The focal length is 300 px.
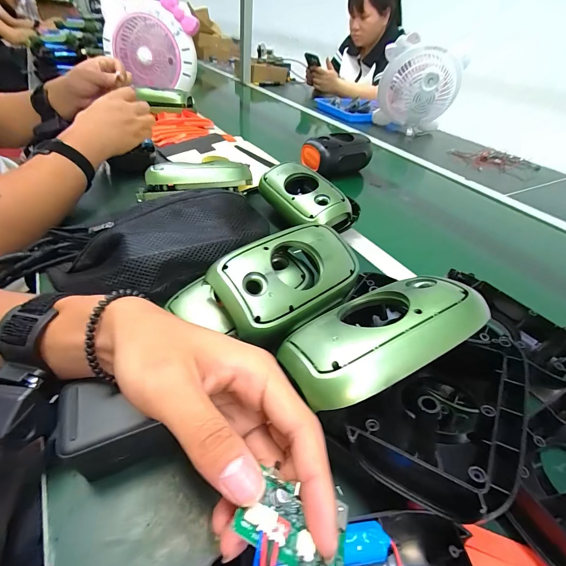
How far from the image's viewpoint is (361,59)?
1.44m

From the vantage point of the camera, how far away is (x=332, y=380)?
18.6 cm

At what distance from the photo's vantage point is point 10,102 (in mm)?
628

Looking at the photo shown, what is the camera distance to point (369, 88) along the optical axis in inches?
53.77

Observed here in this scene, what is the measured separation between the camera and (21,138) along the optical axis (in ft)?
2.06

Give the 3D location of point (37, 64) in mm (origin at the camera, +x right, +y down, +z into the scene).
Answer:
(-910, -812, 1107)

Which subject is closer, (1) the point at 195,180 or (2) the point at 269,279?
(2) the point at 269,279

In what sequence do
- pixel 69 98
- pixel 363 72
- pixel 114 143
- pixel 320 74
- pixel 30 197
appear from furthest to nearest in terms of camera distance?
pixel 363 72 → pixel 320 74 → pixel 69 98 → pixel 114 143 → pixel 30 197

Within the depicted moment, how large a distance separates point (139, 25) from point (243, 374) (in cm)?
115.6

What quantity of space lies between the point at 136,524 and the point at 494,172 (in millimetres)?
1031

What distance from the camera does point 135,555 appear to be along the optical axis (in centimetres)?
18.4

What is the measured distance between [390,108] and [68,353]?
1.17 metres

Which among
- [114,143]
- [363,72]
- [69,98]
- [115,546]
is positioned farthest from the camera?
[363,72]

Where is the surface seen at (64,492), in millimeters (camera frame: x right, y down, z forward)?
(-149, 142, 203)

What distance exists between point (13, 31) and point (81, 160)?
7.702 feet

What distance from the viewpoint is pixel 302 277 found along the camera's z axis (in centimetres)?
31.4

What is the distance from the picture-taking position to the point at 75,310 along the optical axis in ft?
0.69

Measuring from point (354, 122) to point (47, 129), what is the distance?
0.94m

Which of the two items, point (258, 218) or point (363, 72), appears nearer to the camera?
point (258, 218)

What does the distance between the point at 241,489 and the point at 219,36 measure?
2548mm

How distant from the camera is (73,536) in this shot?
0.615 feet

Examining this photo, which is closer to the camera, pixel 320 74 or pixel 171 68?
pixel 171 68

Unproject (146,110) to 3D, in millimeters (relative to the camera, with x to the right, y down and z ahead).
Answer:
(-252, -319, 550)
